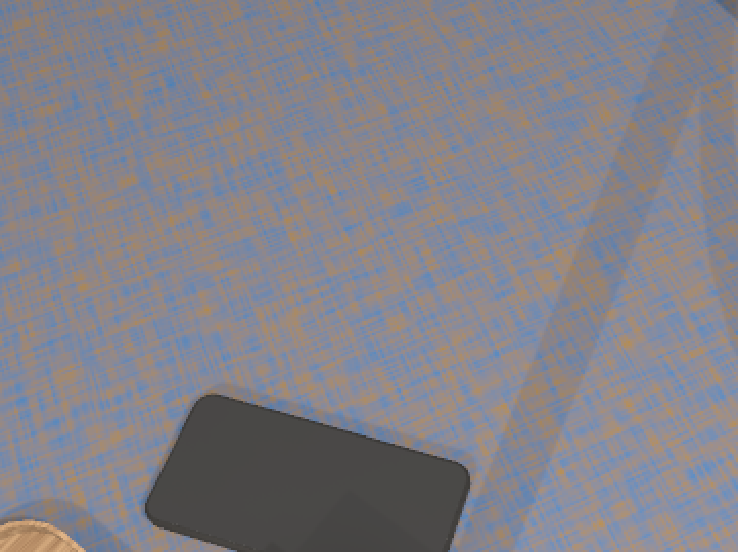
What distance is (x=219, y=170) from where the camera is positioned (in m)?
0.680

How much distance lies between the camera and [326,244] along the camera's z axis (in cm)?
64.6

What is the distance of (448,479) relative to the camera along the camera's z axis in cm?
55.8

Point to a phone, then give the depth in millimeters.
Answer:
(311, 497), 562 millimeters

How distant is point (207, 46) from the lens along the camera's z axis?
0.732 meters
